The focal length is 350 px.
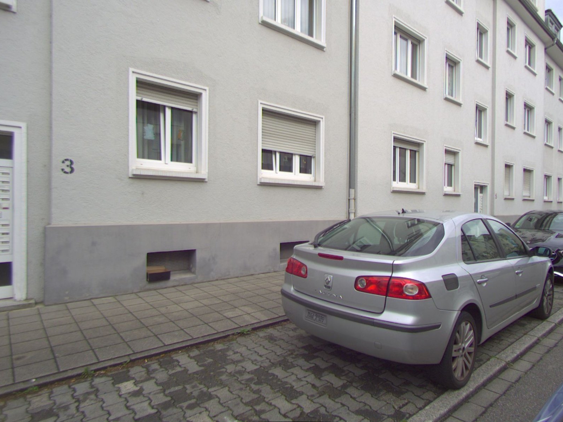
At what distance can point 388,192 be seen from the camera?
9.34m

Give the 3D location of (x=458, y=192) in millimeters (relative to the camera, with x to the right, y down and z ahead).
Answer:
(6089, -606, 11762)

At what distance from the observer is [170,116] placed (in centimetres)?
605

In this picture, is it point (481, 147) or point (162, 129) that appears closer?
point (162, 129)

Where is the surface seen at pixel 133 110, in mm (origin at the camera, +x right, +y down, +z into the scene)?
(-2289, -1493, 5492)

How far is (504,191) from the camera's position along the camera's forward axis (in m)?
14.5

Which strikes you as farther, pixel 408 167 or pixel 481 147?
pixel 481 147

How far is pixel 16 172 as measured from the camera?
4.73 m

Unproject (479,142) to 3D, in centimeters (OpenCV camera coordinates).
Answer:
(766, -255, 1319)

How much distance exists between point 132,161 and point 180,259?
1765 mm

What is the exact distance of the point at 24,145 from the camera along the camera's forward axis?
4.76 meters

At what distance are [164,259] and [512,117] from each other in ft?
53.7

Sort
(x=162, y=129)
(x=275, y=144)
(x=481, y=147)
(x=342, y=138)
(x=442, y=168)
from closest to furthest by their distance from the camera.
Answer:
1. (x=162, y=129)
2. (x=275, y=144)
3. (x=342, y=138)
4. (x=442, y=168)
5. (x=481, y=147)

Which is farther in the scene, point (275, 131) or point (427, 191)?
point (427, 191)

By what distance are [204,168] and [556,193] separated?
22.8 meters

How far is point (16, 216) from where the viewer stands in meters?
4.72

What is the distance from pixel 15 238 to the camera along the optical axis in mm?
4739

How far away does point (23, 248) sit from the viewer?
15.6ft

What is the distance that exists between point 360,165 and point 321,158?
1.17 meters

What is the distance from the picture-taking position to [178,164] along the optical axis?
243 inches

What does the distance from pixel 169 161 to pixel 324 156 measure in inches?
142

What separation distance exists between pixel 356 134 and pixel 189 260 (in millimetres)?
4952

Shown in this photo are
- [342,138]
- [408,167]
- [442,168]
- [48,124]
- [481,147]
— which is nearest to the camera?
[48,124]
